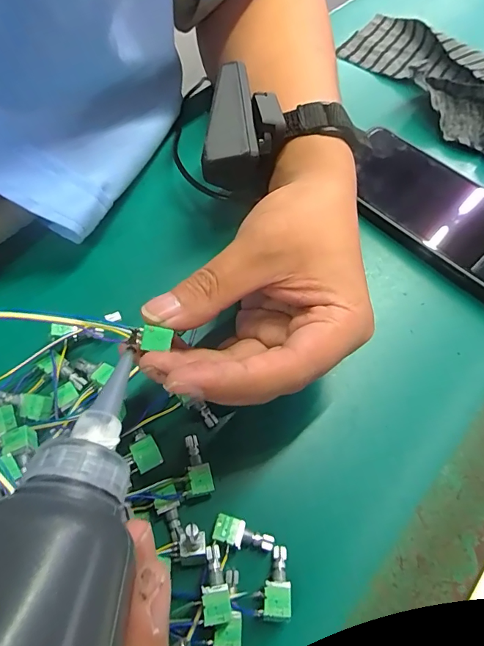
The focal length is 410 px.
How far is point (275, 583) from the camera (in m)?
0.18
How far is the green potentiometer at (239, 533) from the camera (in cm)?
19.5
